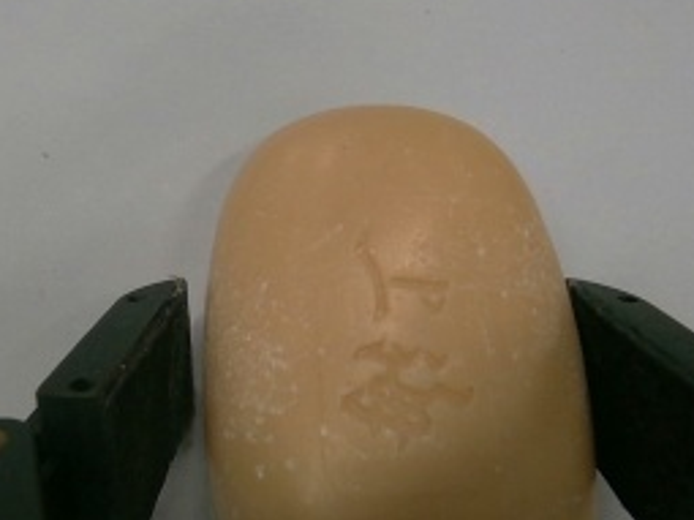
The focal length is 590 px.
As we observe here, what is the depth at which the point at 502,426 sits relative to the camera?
7.0 centimetres

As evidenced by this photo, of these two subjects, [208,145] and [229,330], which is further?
[208,145]

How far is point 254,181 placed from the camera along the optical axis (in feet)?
0.285

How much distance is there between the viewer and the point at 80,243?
0.372ft

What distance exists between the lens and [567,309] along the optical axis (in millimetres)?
84

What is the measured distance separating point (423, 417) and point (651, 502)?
32 millimetres

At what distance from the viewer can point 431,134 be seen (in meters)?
0.089

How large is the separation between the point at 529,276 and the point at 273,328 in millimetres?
35

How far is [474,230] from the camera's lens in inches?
3.16

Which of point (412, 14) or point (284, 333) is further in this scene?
point (412, 14)

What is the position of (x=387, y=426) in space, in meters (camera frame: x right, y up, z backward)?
(0.005, -0.019, -0.067)

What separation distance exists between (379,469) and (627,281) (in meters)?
0.075

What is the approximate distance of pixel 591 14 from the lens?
0.475ft

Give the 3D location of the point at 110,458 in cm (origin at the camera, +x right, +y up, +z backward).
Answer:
(-2.6, -2.2, -6.3)

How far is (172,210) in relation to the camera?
0.385 ft

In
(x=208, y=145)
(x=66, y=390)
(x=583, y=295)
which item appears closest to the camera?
(x=66, y=390)

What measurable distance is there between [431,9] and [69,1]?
3.35 inches
